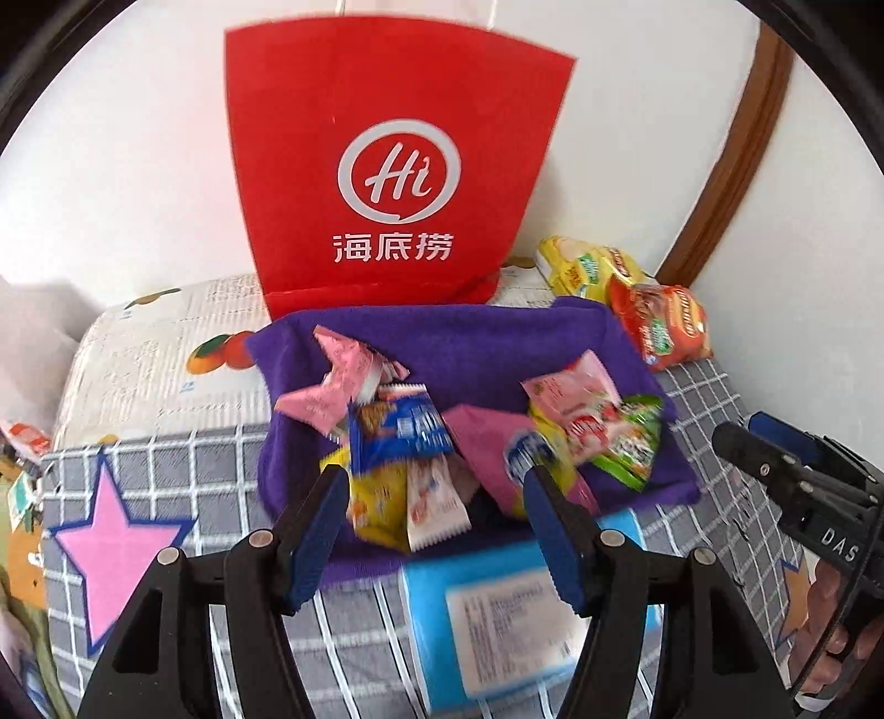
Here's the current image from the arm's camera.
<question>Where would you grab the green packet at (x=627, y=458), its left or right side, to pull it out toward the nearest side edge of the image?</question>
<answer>right</answer>
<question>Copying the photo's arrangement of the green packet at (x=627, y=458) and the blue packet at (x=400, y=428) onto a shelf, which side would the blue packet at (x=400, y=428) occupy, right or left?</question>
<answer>left</answer>
